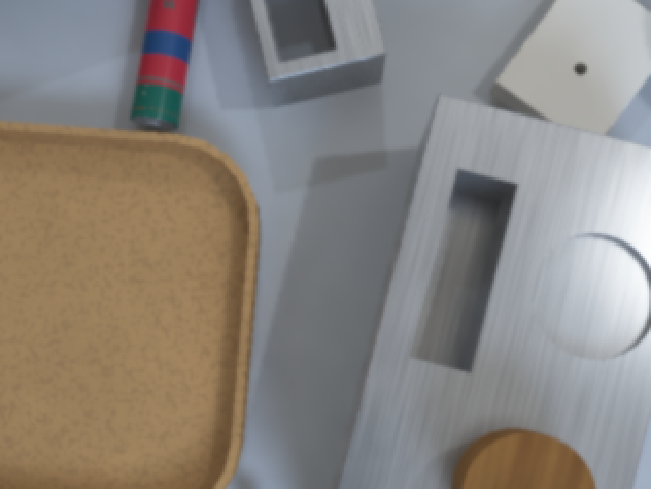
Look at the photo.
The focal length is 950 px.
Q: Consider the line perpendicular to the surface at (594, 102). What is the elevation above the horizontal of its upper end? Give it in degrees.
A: 90
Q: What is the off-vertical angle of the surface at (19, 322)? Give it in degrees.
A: 90
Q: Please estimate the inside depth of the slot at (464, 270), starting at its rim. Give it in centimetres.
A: 3.4
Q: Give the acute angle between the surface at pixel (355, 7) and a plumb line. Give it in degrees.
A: 90
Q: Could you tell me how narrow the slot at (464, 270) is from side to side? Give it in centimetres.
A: 2.2
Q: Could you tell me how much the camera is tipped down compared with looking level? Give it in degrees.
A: 82
